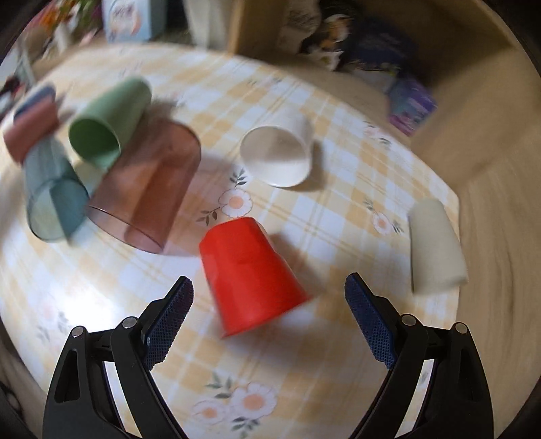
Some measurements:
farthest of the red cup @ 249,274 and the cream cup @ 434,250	The cream cup
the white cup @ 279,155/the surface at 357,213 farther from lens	The surface at 357,213
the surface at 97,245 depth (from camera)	14.3 centimetres
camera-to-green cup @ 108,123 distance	12.5 centimetres
